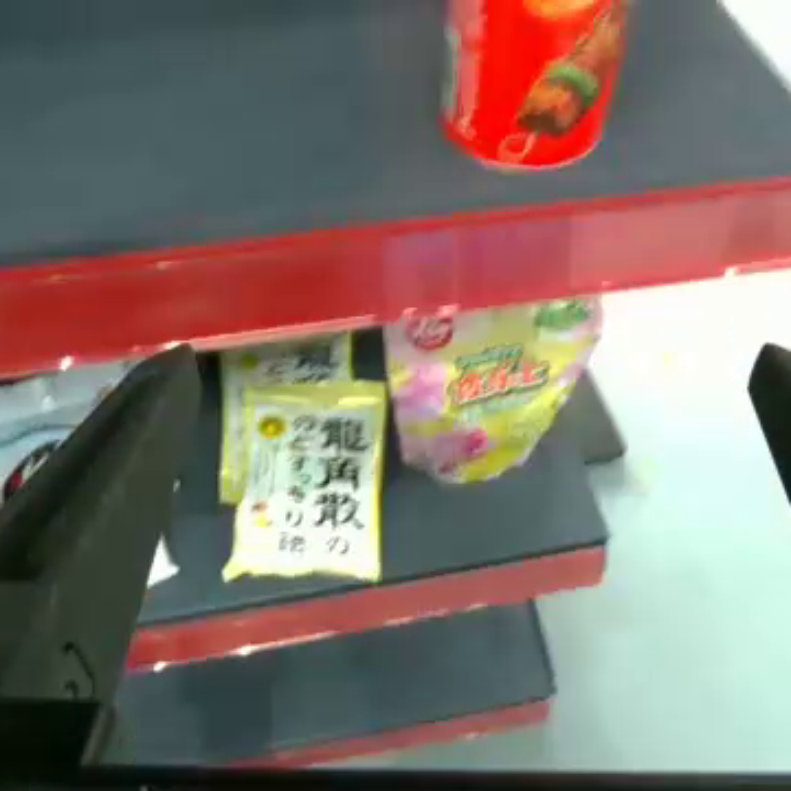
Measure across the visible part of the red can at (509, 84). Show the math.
True size ≈ 6.0 cm
Edges: (451, 84), (614, 84)
Size in pixels = 614 − 451 = 163 px
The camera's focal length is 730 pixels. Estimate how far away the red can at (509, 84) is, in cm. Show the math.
Depth = focal length × true size ÷ size in pixels = 730 × 6.0 ÷ 163 = 26.9 cm
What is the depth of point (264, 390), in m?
0.706
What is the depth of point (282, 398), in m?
0.703
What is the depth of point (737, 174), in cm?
29.2
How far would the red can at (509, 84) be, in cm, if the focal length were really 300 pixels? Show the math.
Depth = focal length × true size ÷ size in pixels = 300 × 6.0 ÷ 163 = 11.0 cm
